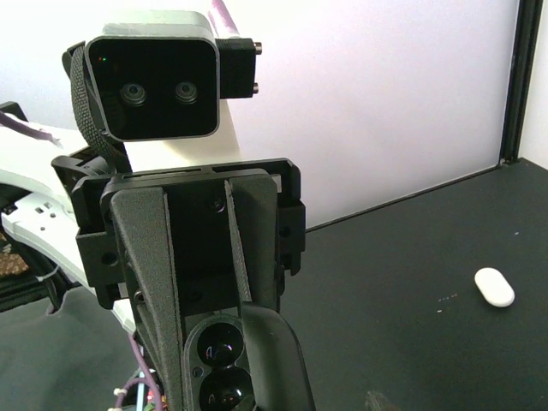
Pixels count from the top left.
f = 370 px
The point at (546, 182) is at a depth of 27.7 in.
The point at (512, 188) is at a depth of 28.0 in.
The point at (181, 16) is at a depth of 5.4 in.
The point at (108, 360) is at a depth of 22.9 in.
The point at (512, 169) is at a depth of 30.2 in.
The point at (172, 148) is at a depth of 6.1 in.
